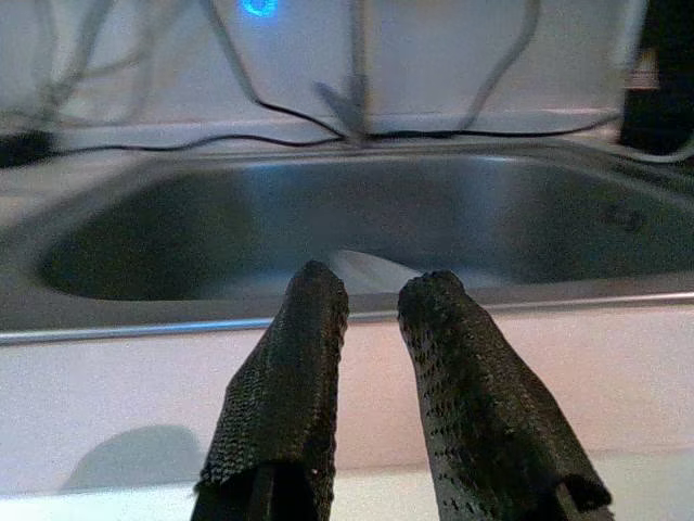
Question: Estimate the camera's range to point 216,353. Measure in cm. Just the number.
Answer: 15.6

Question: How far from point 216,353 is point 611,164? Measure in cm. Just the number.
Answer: 46.1

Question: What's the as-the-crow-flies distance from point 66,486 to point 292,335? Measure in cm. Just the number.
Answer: 9.5

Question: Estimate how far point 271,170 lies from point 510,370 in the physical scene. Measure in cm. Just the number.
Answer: 48.8

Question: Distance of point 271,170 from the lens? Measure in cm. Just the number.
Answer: 52.6

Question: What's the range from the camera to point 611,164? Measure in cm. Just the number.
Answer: 45.4

